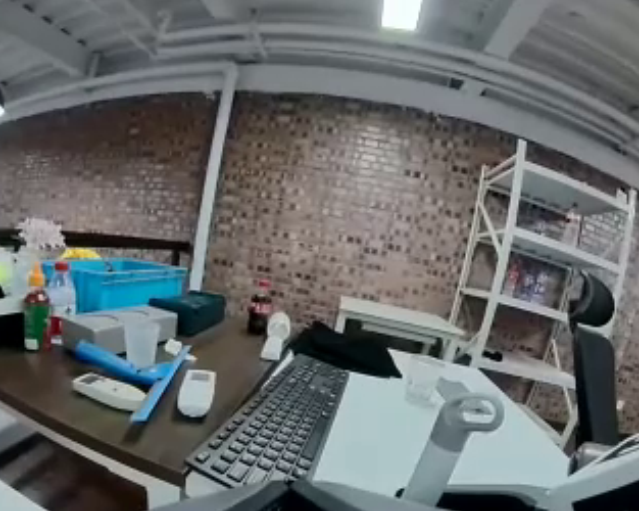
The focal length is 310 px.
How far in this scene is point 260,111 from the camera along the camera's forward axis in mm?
2628

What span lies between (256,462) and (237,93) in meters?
2.983

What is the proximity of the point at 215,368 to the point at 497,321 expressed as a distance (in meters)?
2.534

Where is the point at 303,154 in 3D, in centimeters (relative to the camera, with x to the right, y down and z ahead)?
(-12.4, -83.6, 258.3)

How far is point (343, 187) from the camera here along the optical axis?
2.548 metres

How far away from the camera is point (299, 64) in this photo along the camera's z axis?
2612 mm

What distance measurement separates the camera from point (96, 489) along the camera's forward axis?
0.779 meters

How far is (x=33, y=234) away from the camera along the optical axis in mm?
902

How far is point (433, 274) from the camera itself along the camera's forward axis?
2467 millimetres

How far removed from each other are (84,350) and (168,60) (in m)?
3.132

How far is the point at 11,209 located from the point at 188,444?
4462mm

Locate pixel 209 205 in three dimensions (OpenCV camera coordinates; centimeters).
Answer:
(-88.8, -43.4, 247.2)

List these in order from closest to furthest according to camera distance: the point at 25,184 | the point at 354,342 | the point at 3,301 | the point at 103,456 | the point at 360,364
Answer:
the point at 103,456
the point at 3,301
the point at 360,364
the point at 354,342
the point at 25,184

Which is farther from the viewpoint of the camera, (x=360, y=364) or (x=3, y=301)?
(x=360, y=364)

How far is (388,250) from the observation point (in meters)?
2.501

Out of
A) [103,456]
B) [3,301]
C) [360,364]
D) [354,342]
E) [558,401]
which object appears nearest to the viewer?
[103,456]

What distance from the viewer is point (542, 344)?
92.79 inches

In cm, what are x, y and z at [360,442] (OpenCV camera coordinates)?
(6.7, 26.8, 39.3)

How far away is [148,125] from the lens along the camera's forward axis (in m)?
2.691

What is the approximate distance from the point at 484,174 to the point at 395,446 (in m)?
2.538

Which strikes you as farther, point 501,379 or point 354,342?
point 501,379

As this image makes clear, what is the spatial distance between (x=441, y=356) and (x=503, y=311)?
697 mm

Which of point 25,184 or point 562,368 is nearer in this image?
point 562,368
